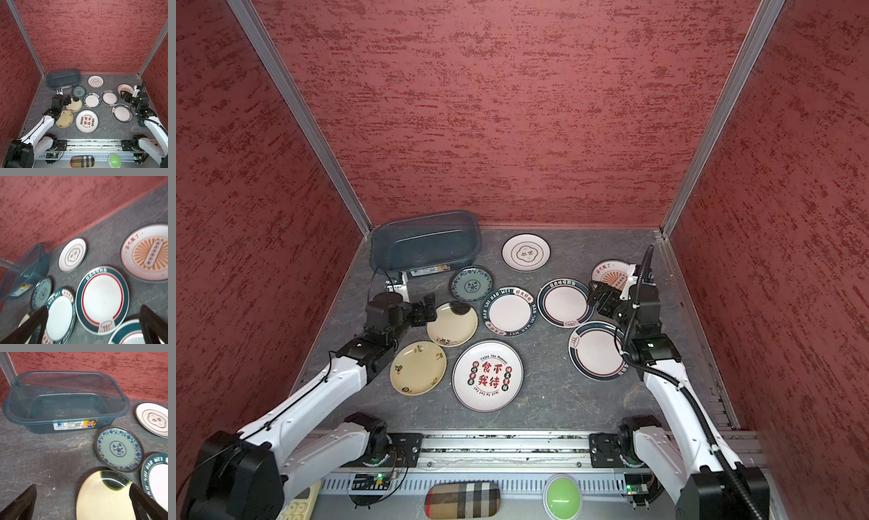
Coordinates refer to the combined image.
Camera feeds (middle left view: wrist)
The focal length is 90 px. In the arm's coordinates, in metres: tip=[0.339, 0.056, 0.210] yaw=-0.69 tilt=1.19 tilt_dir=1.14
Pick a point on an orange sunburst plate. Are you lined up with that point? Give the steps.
Orange sunburst plate: pixel (157, 253)
Going straight down, the gripper lands at: (133, 323)
Error right in the image ~ 0.103 m
Error up in the image ~ 0.153 m
Image right, in the arm's axes = (cos(yaw), sin(yaw)) = (cos(-0.69), sin(-0.69)) = (0.771, -0.637)
Image up, in the arm's axes = (-sin(yaw), cos(yaw)) = (0.637, 0.771)
Move = error right * image right + error up * image up = 0.103 * (0.771, -0.637) + 0.153 * (0.637, 0.771) = (0.177, 0.052) m
New position = tip + move = (0.339, 0.056) + (0.177, 0.052) = (0.516, 0.108) m
Distance to move = sqrt(0.177**2 + 0.052**2) = 0.184 m
Lined up (within 0.02 m)? 0.184 >= 0.02, so no
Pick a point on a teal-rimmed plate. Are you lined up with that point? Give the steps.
Teal-rimmed plate: pixel (102, 299)
Going straight down, the gripper lands at: (133, 323)
Error right in the image ~ -0.083 m
Error up in the image ~ 0.063 m
Image right, in the arm's axes = (cos(yaw), sin(yaw)) = (cos(-0.69), sin(-0.69)) = (0.771, -0.637)
Image up, in the arm's axes = (-sin(yaw), cos(yaw)) = (0.637, 0.771)
Move = error right * image right + error up * image up = -0.083 * (0.771, -0.637) + 0.063 * (0.637, 0.771) = (-0.024, 0.101) m
New position = tip + move = (0.339, 0.056) + (-0.024, 0.101) = (0.315, 0.157) m
Distance to move = sqrt((-0.024)**2 + 0.101**2) = 0.104 m
Lined up (within 0.02 m)? 0.104 >= 0.02, so no
